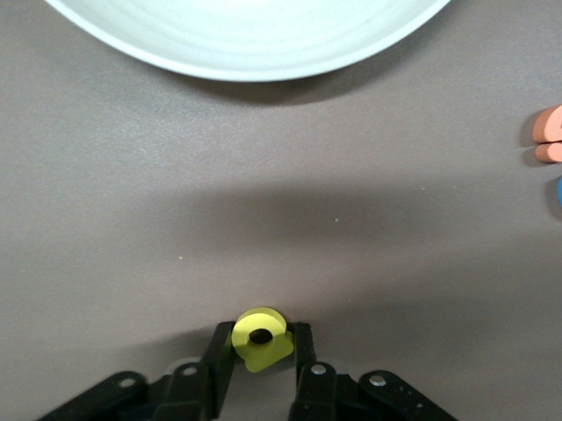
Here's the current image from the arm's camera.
Operator: Tell me how far into the scene the surface at (136, 219) sits, measured from the camera. Report lengths in meters. Number only.
Robot: 0.149
Operator: The surface at (464, 388) farther than the surface at (204, 152) by? Report lengths in meters. Number only.
Robot: 0.022
Operator: What's the depth to the surface at (182, 362)? Report lengths in meters. Number only.
Robot: 0.154
Operator: What depth does the camera see the surface at (465, 266) at? Report lengths in meters. Number only.
Robot: 0.160
Operator: How far are the surface at (465, 266) and the surface at (418, 181) from each other? Report lengths in meters. Number only.
Robot: 0.047
